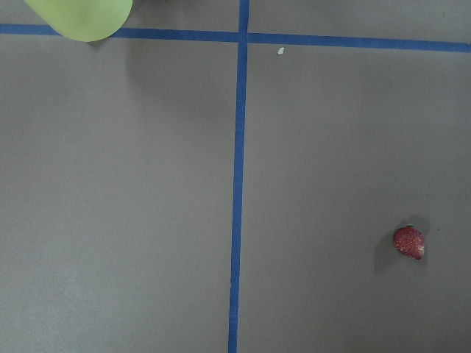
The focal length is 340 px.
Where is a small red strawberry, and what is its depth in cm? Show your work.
Position in the image: (409, 240)
Endpoints: (409, 225), (409, 255)
Apparent size = 255 - 225 = 30 px
Actual size ~ 3.1 cm
Depth = focal length * actual size / apparent size = 340 * 3.1 / 30 = 35.1 cm
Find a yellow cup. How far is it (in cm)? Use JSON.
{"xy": [81, 20], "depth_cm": 24.4}
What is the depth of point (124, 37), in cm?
34.3
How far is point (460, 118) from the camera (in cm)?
36.2
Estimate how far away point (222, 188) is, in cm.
36.5
